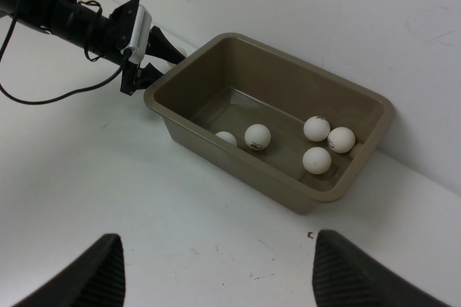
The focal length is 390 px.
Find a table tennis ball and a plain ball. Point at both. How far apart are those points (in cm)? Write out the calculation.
Table tennis ball: at (257, 133), depth ≈ 58.5 cm
Plain ball: at (316, 125), depth ≈ 59.5 cm
Gap in the image plane ≈ 9.3 cm
Depth gap = 59.5 - 58.5 = 1.0 cm
Total distance = √(gap in the image plane² + depth gap²) = √(9.3² + 1.0²) = 9.4 cm
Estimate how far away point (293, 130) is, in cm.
64.1
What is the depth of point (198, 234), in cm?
51.6
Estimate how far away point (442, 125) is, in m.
0.532
